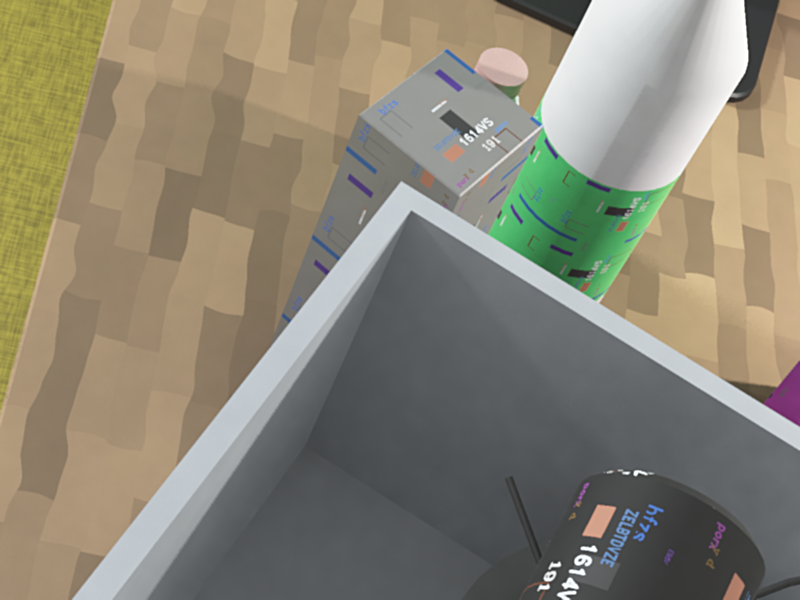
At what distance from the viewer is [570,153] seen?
935 mm

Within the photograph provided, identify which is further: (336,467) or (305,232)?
(305,232)

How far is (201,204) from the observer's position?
3.456ft

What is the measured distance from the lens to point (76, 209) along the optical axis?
3.364ft

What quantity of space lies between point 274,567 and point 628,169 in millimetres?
285

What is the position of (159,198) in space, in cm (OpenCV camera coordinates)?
(-14.6, -6.2, 104.7)

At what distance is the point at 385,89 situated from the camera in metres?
1.153

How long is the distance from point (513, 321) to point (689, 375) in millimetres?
87

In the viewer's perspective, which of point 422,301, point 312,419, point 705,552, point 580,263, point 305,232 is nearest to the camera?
point 705,552

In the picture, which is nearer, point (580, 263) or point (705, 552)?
point (705, 552)

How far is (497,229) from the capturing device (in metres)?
1.014

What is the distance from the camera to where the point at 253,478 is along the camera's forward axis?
837 mm

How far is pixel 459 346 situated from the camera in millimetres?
849

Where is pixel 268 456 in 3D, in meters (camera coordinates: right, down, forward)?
(-0.064, 0.076, 0.841)

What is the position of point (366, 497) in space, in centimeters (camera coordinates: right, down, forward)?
(-1.9, 11.0, 96.1)

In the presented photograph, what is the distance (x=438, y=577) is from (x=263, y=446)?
186 mm

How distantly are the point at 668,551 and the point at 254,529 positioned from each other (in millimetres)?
301

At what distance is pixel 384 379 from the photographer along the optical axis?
0.895 metres

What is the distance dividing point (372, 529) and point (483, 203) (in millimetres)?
197

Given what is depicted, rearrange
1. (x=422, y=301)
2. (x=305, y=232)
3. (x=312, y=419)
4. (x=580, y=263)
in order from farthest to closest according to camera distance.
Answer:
(x=305, y=232), (x=580, y=263), (x=312, y=419), (x=422, y=301)

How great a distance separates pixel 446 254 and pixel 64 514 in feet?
0.850

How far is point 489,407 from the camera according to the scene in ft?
2.850

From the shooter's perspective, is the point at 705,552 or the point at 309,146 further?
the point at 309,146
